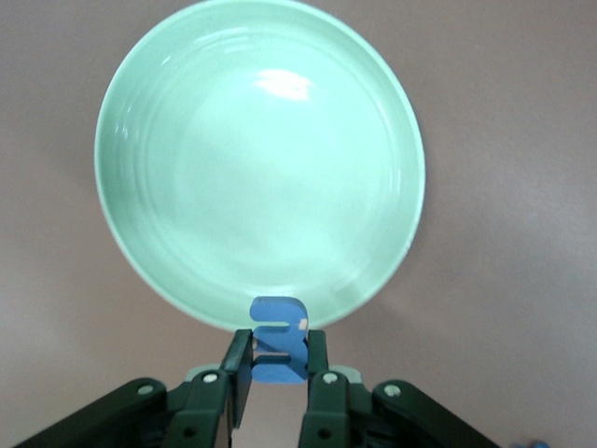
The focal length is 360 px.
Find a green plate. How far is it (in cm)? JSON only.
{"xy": [140, 252], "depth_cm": 24.3}
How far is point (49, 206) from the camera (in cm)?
27.1
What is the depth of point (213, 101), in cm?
22.4
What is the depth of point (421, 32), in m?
0.201
